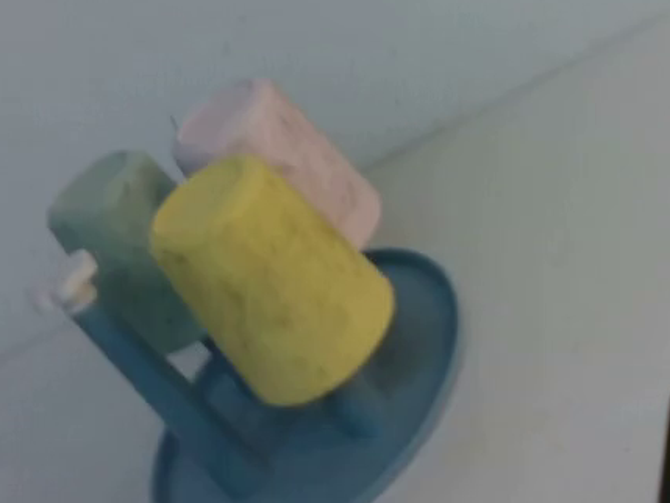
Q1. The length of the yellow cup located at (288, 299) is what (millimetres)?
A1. About 102 millimetres.

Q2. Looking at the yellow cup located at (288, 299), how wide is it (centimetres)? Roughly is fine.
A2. I'd say 6 centimetres.

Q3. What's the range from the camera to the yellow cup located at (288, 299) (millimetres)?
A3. It's roughly 363 millimetres from the lens.

